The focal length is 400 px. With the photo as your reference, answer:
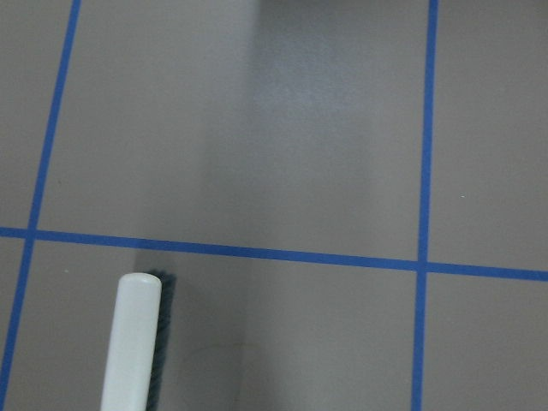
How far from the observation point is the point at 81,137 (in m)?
0.420

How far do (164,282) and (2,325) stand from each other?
0.552 feet

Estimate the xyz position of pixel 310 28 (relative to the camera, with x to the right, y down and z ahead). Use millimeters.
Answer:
(38, -192, 432)

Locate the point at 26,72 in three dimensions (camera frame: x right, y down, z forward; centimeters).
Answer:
(-27.2, -14.5, 43.2)

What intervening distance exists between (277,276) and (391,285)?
0.371 feet

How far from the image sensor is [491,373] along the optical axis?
37.9cm

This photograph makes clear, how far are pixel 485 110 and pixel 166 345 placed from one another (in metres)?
0.404

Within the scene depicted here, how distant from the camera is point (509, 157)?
0.408 meters

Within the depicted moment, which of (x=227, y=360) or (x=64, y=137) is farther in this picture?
(x=64, y=137)

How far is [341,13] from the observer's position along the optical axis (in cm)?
43.4

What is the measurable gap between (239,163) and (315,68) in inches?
5.18

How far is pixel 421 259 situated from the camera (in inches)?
15.56

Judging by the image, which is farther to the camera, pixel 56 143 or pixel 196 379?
pixel 56 143

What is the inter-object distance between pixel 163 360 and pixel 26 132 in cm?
28.1

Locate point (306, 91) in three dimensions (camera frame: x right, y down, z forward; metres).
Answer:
(0.033, -0.120, 0.422)

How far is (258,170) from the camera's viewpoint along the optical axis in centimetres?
41.1

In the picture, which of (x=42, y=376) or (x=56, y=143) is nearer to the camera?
(x=42, y=376)

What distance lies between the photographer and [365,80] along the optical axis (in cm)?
42.2

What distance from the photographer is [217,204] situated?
407mm

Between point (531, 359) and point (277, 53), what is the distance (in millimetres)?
400

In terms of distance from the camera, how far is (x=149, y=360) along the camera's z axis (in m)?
0.340
